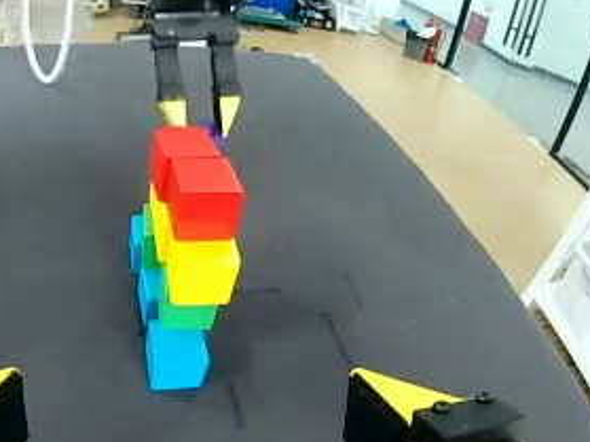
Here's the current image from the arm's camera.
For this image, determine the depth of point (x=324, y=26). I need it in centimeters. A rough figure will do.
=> 427 cm
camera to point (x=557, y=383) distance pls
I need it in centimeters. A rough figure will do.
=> 32 cm
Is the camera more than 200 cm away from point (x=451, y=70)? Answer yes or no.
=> yes
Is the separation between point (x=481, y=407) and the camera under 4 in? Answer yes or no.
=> yes
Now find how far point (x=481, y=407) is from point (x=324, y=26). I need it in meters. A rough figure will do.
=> 4.66 m
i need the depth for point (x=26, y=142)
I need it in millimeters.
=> 387 mm
